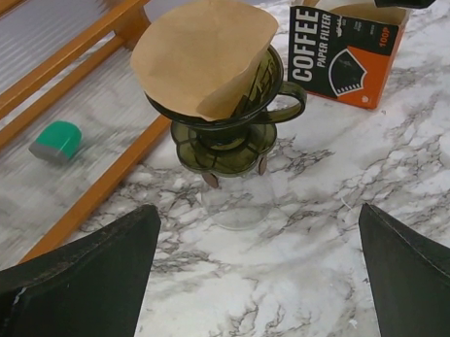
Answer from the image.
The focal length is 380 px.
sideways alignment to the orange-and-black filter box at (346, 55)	10 cm to the right
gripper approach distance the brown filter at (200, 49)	17 cm
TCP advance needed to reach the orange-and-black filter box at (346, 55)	34 cm
